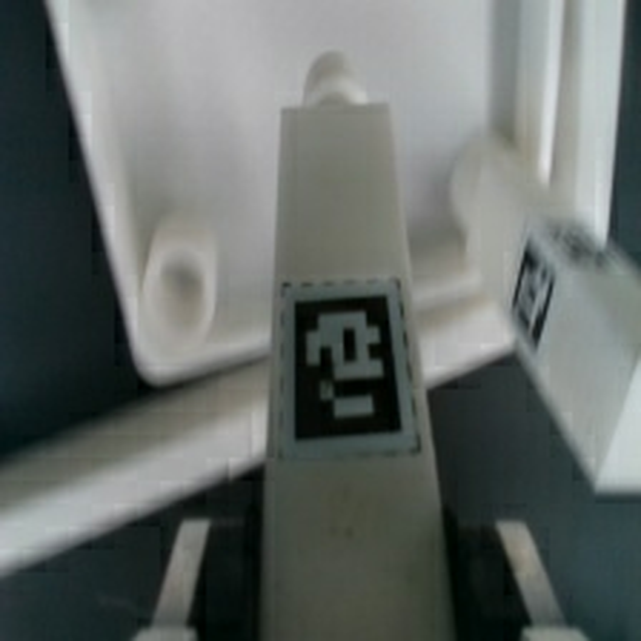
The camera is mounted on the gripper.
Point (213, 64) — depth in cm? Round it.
22
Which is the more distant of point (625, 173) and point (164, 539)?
point (164, 539)
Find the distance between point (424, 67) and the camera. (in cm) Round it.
23
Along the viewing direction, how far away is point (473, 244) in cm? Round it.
26
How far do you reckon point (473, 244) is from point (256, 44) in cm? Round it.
13
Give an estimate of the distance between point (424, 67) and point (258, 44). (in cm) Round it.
8
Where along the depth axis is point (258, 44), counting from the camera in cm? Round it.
22
